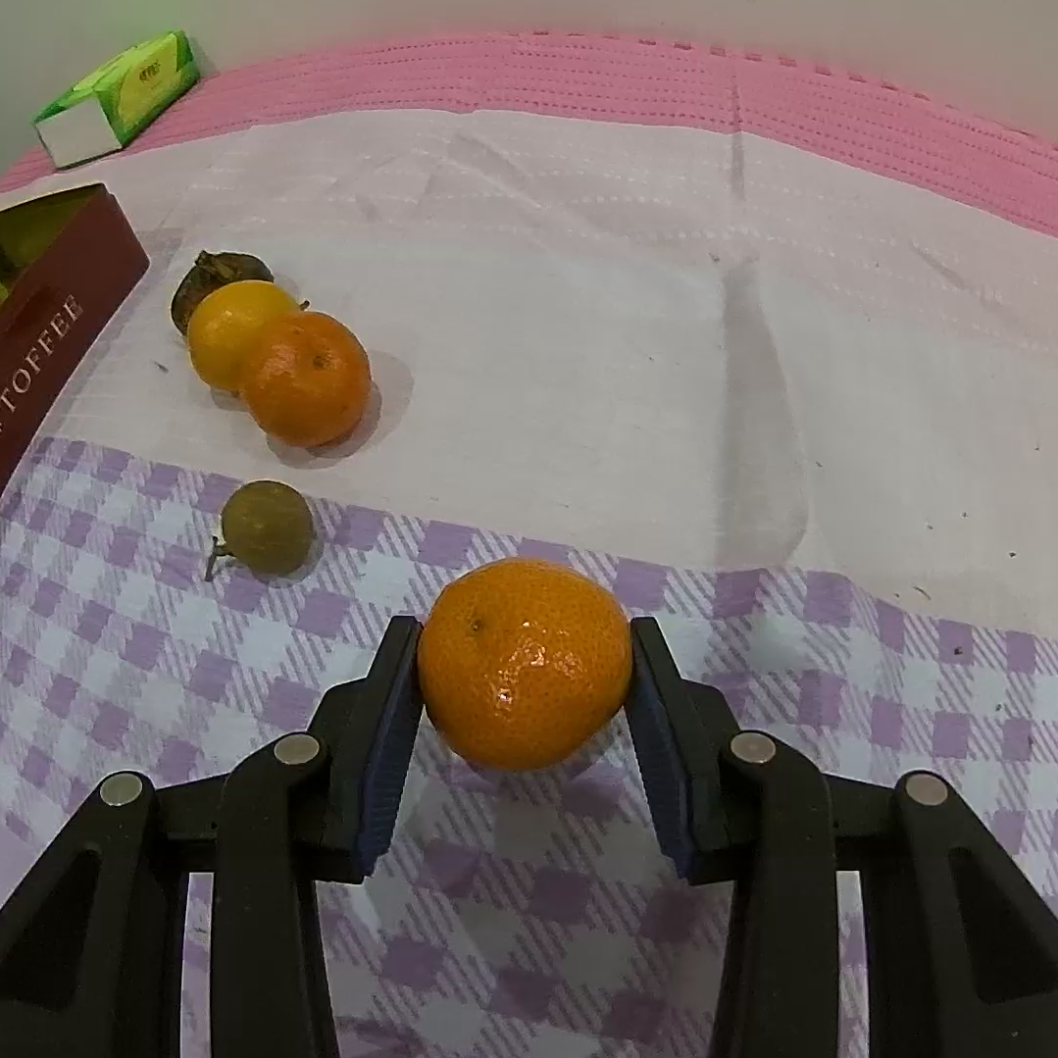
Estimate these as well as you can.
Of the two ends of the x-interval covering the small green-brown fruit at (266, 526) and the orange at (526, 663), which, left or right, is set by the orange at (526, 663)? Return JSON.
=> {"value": "right"}
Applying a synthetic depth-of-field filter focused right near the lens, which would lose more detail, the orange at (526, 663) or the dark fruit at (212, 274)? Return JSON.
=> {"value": "the dark fruit"}
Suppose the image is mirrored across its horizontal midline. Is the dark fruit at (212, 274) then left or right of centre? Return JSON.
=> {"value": "left"}
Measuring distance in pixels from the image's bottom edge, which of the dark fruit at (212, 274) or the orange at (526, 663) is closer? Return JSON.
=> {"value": "the orange"}
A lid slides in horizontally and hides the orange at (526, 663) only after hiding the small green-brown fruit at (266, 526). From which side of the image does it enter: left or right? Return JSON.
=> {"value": "left"}
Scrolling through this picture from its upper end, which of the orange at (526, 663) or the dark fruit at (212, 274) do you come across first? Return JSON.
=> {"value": "the dark fruit"}
